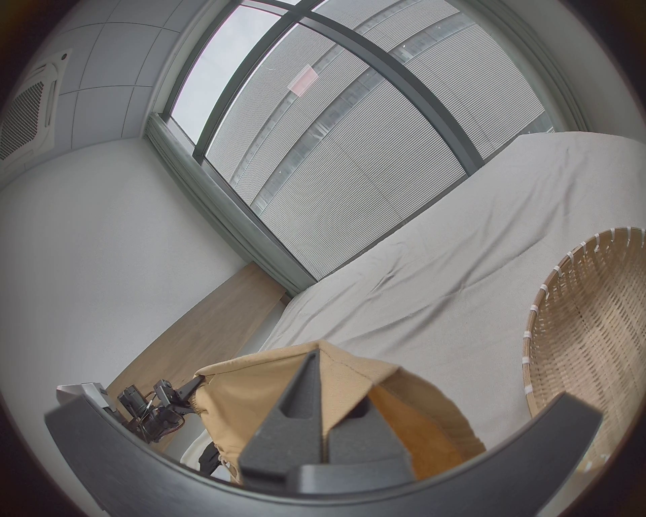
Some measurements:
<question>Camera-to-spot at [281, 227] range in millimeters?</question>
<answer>Around 1369mm.</answer>
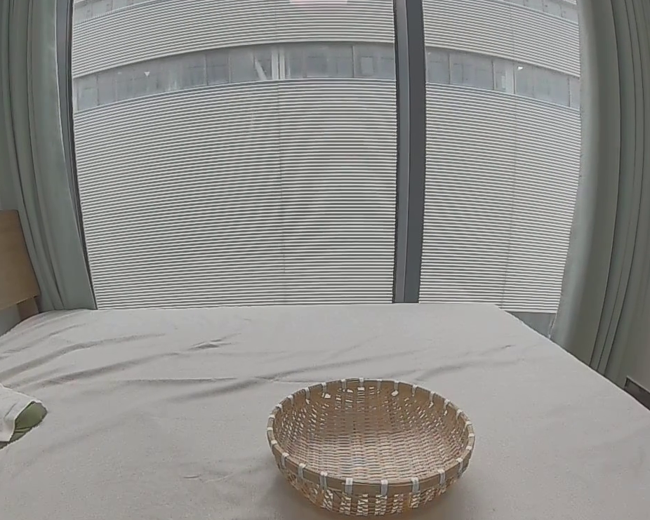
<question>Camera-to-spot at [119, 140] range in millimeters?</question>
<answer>Around 1437mm.</answer>
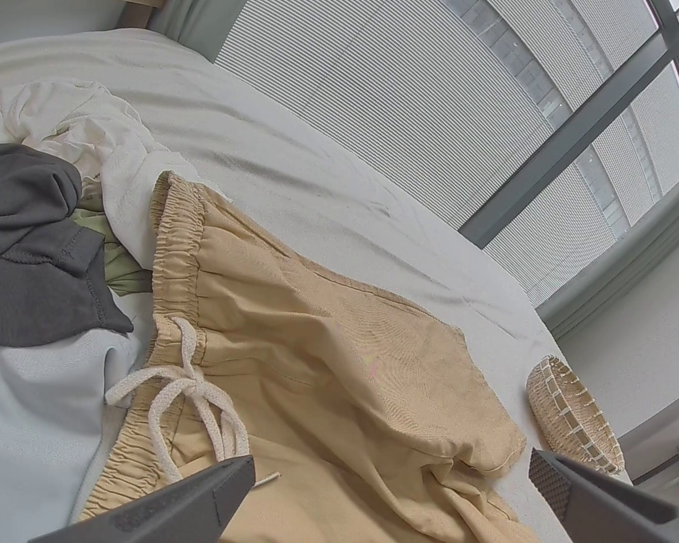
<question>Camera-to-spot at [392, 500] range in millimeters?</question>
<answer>Around 168mm.</answer>
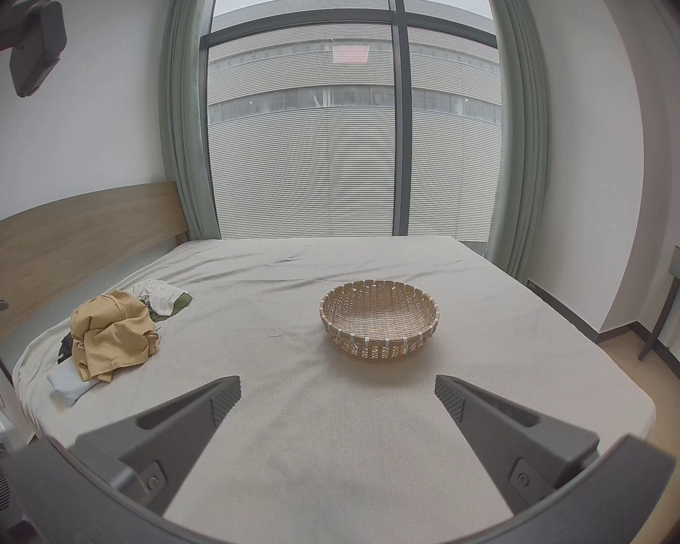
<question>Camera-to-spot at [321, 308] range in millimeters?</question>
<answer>Around 474mm.</answer>
